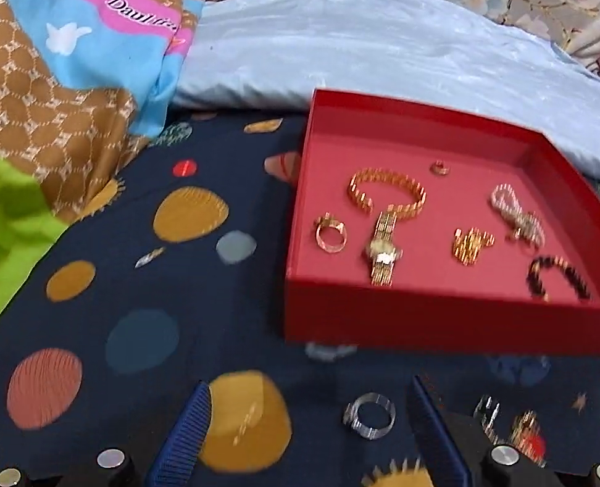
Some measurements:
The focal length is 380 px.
Input: Compute the depth of point (346, 20) in camera coordinates. [cm]
Output: about 72.0 centimetres
Input: How far from the camera would you say point (495, 180) is? [cm]
Output: about 32.6 centimetres
Input: Which has the lower depth value, point (125, 413) or point (125, 41)?
Output: point (125, 413)
Input: checking depth order, point (149, 47) or point (203, 12) nearer the camera?
Output: point (149, 47)
Input: Give me the depth of point (485, 135). [cm]
Output: about 33.8 centimetres
Input: What's the distance between point (485, 135) and point (203, 12)? [cm]
Output: about 64.0 centimetres
Input: I want to know how far point (346, 20) is from point (149, 47). [cm]
Output: about 51.8 centimetres
